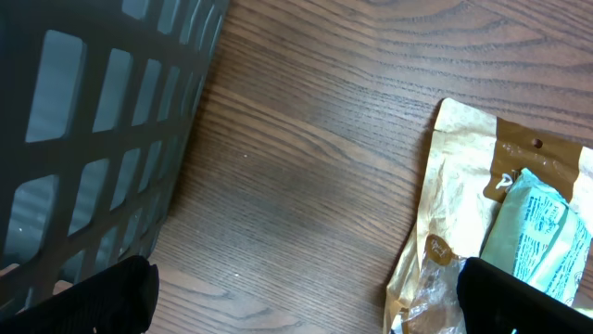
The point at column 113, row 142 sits 9.8 cm from the camera.
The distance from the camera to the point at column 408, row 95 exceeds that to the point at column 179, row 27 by 10.5 cm.
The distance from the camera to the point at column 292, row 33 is 22.2 cm.
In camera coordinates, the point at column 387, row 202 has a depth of 24.2 cm.
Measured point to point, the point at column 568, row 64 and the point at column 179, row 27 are 26.3 cm apart.
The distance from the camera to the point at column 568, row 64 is 21.6 cm.
